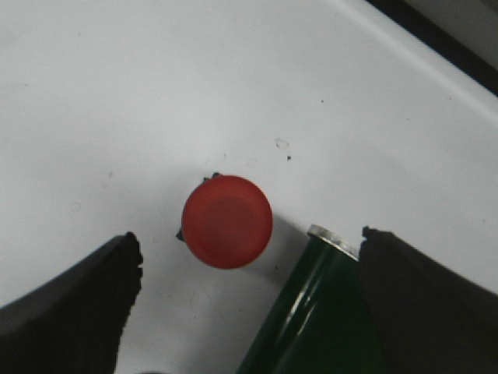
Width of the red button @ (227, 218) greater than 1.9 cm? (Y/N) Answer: Y
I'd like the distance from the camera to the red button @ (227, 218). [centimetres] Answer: 15.9 cm
